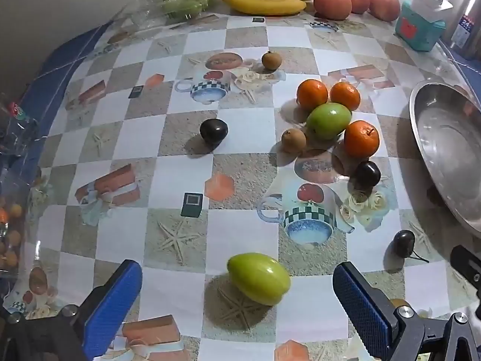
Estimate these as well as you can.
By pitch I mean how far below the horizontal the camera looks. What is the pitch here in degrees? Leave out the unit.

68

